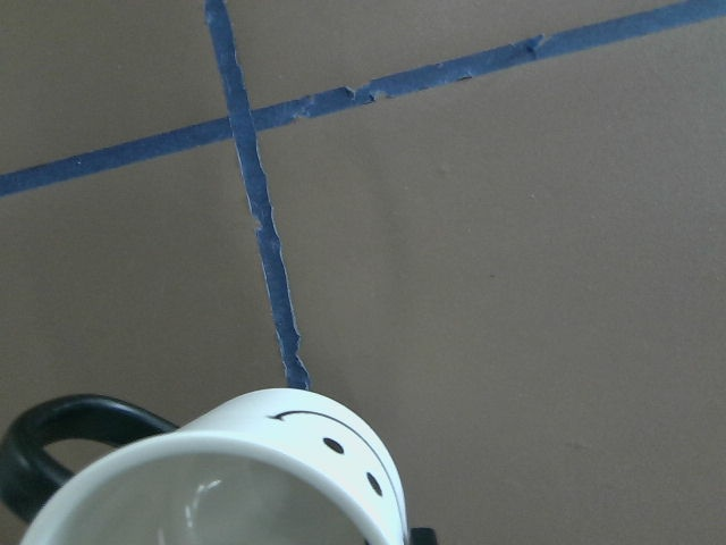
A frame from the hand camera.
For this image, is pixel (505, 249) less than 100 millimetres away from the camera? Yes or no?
No.
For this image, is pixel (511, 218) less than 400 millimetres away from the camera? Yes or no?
Yes.
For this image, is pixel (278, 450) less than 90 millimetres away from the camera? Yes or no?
No.
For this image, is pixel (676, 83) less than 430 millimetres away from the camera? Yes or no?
Yes.
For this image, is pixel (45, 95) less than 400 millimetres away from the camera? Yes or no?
Yes.
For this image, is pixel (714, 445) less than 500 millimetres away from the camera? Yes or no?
Yes.
